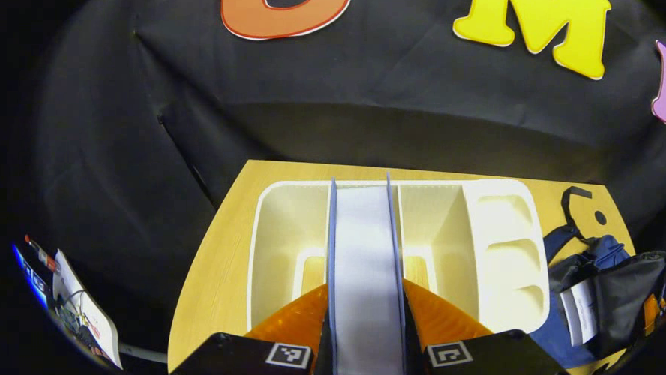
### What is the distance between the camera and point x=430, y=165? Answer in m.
The camera is separated from point x=430, y=165 by 0.501 m.

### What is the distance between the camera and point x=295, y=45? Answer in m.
The camera is separated from point x=295, y=45 by 0.353 m.

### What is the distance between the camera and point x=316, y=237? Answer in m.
The camera is separated from point x=316, y=237 by 0.360 m.

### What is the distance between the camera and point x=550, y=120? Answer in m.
The camera is separated from point x=550, y=120 by 0.311 m.

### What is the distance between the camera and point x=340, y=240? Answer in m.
The camera is separated from point x=340, y=240 by 0.154 m.

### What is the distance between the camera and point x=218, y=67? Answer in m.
The camera is separated from point x=218, y=67 by 0.404 m.

